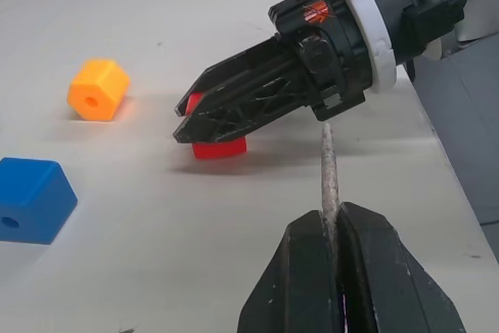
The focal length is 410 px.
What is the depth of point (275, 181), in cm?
22.4
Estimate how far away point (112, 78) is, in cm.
25.7
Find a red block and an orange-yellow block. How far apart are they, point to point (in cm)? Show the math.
Red block: pixel (219, 150), depth ≈ 23.1 cm
Orange-yellow block: pixel (96, 91), depth ≈ 24.7 cm
Gap in the image plane ≈ 8.7 cm
Depth gap = 24.7 - 23.1 = 1.6 cm
Straight-line distance = √(gap in the image plane² + depth gap²) = √(8.7² + 1.6²) = 8.8 cm
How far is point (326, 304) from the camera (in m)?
0.063
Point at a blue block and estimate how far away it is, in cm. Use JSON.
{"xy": [24, 201], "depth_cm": 17.4}
